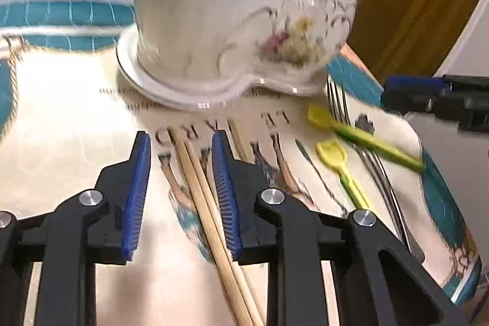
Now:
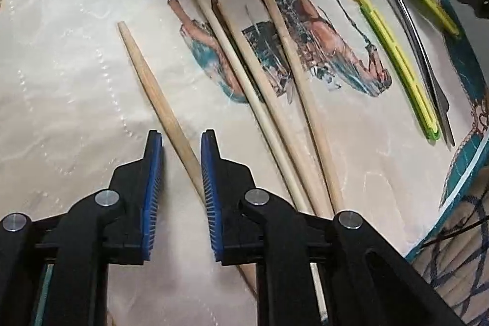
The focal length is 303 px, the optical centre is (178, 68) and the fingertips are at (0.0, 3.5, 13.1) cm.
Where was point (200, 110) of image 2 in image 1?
[175, 263]
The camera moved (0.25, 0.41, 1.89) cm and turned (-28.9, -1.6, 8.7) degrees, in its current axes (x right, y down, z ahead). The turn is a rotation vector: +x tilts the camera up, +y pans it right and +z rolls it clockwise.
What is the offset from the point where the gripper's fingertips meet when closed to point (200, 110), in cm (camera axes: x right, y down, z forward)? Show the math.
Match in image 1: (175, 263)
Lens distortion: too large to triangulate
Estimated depth: about 14.0 cm
Right of the camera = (x - centre x) * depth / focal length = (200 - 178) * 14.0 / 303 = 1.0 cm
Down from the camera = (y - centre y) * depth / focal length = (110 - 68) * 14.0 / 303 = 1.9 cm
Offset = (right, down, depth) - fingertips = (1.0, 1.9, 14.0) - (0.0, 3.5, 13.1) = (1.0, -1.6, 0.9) cm
If I closed now, would that point be between the fingertips? maybe
